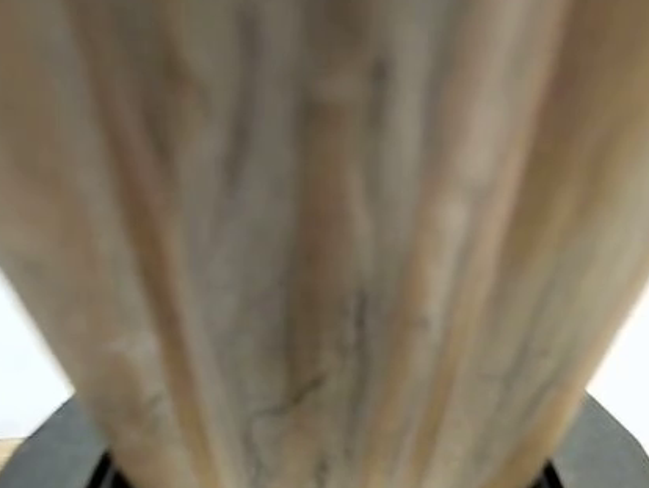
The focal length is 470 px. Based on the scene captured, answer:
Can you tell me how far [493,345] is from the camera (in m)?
0.053

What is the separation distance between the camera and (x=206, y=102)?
0.165 feet

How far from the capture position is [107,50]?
51mm

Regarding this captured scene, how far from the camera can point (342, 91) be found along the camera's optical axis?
0.049 m

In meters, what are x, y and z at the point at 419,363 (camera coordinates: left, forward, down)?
(-0.011, 0.053, 0.013)

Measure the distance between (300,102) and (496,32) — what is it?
21 mm

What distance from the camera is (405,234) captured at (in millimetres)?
51

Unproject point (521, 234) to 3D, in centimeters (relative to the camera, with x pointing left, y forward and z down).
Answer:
(-2.1, 5.1, -0.1)

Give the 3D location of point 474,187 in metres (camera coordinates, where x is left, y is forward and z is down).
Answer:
(-0.016, 0.050, -0.006)

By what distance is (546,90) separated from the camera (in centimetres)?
5.3

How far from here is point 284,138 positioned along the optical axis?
1.94 inches

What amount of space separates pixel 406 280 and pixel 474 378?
0.015m

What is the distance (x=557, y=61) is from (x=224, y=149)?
3.8 centimetres

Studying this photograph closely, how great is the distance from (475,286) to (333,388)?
20 millimetres

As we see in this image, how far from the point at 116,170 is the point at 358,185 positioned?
0.026m

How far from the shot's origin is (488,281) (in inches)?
2.04

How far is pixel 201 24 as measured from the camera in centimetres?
5.0

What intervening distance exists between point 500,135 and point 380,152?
13mm
